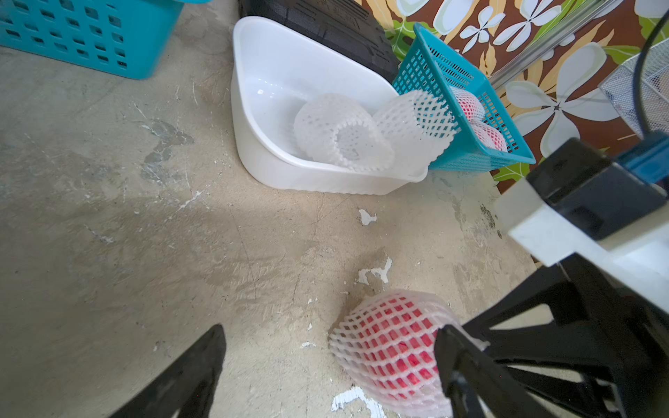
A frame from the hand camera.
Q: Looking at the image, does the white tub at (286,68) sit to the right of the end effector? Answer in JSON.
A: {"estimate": false}
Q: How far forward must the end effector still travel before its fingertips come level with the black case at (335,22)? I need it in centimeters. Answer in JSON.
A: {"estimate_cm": 32.7}
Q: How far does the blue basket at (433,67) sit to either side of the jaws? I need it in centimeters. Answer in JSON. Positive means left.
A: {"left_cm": -16.6}
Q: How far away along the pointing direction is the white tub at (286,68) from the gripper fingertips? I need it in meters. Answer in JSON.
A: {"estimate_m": 0.256}
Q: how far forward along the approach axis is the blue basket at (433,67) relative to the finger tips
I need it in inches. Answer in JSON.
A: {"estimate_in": 14.9}
